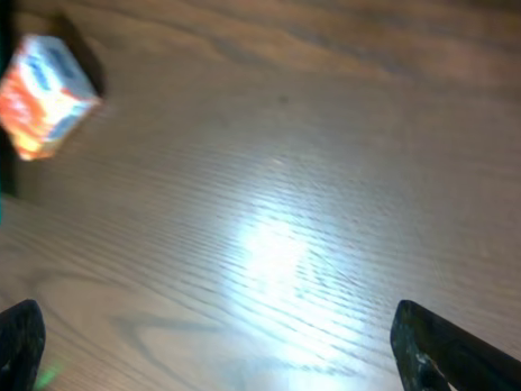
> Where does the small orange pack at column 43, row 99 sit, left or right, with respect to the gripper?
left
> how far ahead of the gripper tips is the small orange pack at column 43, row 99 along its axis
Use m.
0.167
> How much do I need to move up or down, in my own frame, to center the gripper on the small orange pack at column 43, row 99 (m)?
0.033 up
